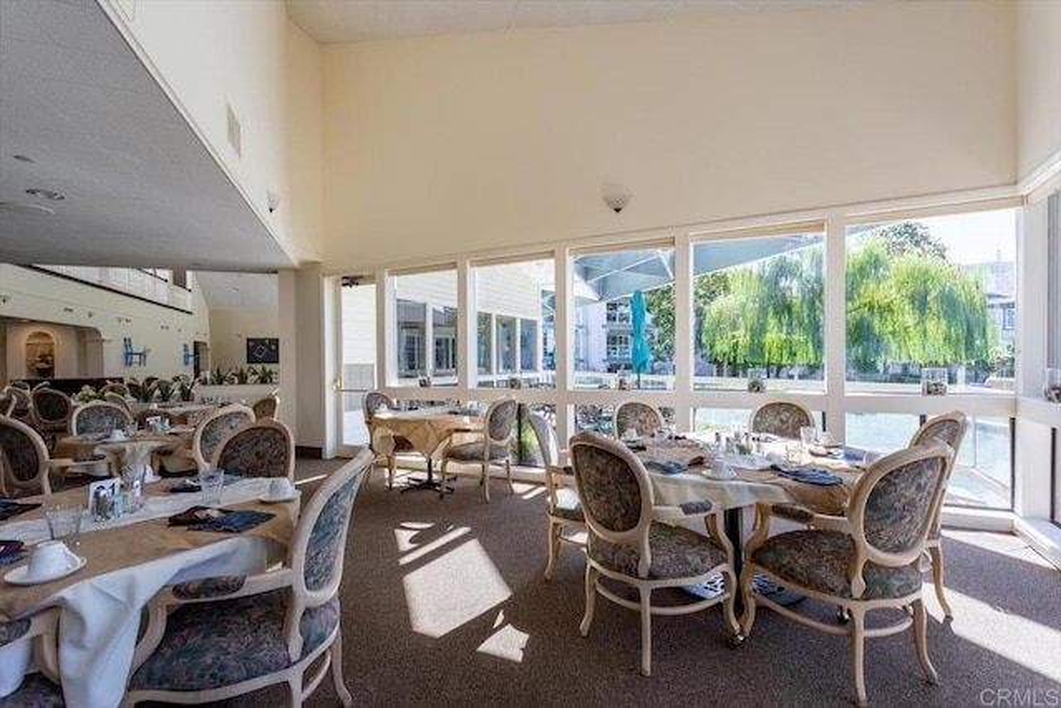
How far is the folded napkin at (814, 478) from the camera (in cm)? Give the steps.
Edges: (779, 472), (843, 482)
Real size ≈ 32.0 cm
Size in pixels = √((843 - 779)² + (482 - 472)²) = 65 px
Focal length ≈ 520 px
Distance from the camera = focal length × real size / size in pixels = 520 × 32.0 / 65 = 256.0 cm
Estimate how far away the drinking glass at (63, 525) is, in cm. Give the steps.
Edges: (73, 505), (73, 552)
Real size ≈ 15.9 cm
Size in pixels = 552 - 505 = 47 px
Distance from the camera = focal length × real size / size in pixels = 520 × 15.9 / 47 = 175.9 cm
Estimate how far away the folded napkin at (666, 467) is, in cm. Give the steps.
Edges: (645, 466), (687, 468)
Real size ≈ 22.2 cm
Size in pixels = √((687 - 645)² + (468 - 466)²) = 42 px
Distance from the camera = focal length × real size / size in pixels = 520 × 22.2 / 42 = 274.9 cm
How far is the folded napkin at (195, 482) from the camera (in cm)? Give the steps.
Edges: (166, 490), (239, 476)
Real size ≈ 36.2 cm
Size in pixels = √((239 - 166)² + (490 - 476)²) = 74 px
Distance from the camera = focal length × real size / size in pixels = 520 × 36.2 / 74 = 254.4 cm
